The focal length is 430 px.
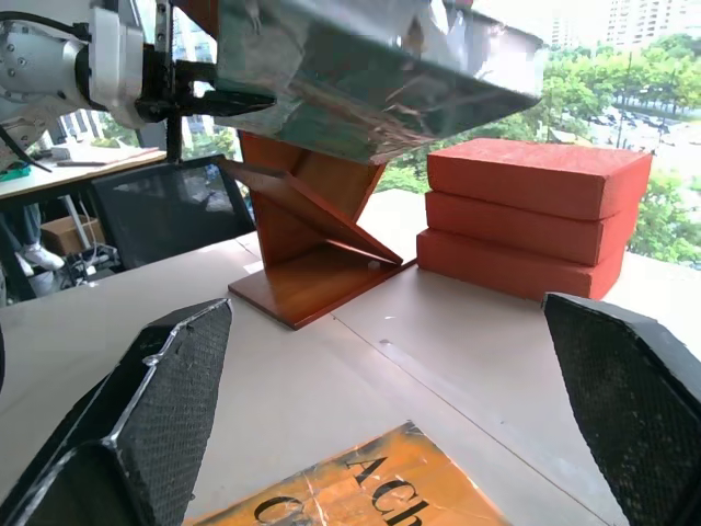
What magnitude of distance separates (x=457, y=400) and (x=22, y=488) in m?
0.34

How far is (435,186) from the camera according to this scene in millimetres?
551

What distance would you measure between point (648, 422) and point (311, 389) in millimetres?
350

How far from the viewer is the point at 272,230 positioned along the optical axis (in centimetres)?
63.0

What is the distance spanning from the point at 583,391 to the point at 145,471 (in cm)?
7.9

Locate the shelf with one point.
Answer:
[318, 253]

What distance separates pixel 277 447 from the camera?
1.102 feet

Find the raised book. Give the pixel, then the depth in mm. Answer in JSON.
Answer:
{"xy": [374, 77], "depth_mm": 297}

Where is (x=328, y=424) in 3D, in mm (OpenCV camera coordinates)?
(-15, 132, 352)

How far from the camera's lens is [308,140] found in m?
0.44

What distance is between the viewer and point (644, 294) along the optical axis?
1.538 feet

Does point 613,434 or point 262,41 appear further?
point 262,41

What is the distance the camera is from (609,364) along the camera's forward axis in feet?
0.25

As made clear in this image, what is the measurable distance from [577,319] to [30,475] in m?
0.09

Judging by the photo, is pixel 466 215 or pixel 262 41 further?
pixel 466 215

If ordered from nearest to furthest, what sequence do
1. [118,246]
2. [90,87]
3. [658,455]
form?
1. [658,455]
2. [90,87]
3. [118,246]

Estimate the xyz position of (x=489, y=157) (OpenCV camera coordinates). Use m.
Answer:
(0.165, -0.123, 0.493)

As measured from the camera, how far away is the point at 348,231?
54.3cm

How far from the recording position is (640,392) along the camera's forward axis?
0.07m
